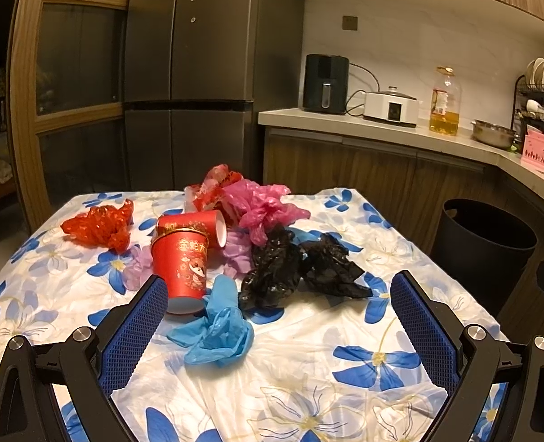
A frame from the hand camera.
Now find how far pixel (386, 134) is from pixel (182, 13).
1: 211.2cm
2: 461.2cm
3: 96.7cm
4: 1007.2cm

3: 96.7cm

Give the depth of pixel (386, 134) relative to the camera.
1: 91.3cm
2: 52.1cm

1: 91.3cm

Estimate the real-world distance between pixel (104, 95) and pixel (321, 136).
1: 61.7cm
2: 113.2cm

2: 113.2cm

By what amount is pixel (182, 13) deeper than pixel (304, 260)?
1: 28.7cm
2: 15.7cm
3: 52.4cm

3: 52.4cm

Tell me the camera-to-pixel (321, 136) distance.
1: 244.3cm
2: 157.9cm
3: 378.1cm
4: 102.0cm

4: 102.0cm

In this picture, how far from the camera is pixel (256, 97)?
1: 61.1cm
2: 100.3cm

2: 100.3cm

